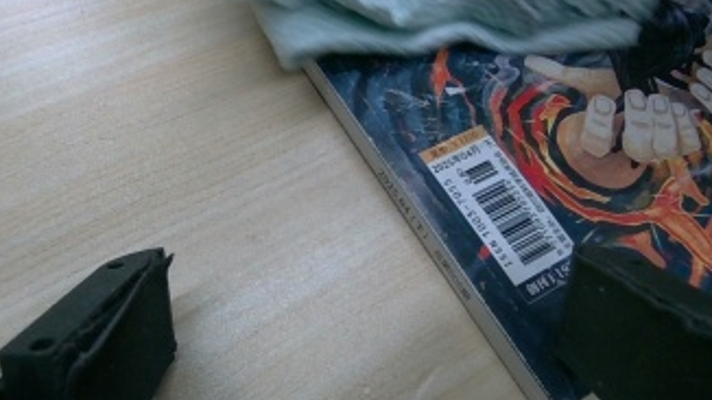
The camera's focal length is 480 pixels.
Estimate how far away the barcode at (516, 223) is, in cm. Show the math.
Actual size ≈ 2.0 cm
Endpoints: (488, 186), (541, 256)
Size in the image = √((541 - 488)² + (256 - 186)²) = 88 px
Distance = focal length · actual size / size in the image = 480 · 2.0 / 88 = 10.9 cm
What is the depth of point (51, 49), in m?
0.132
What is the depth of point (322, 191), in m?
0.120
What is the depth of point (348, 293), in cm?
10.8
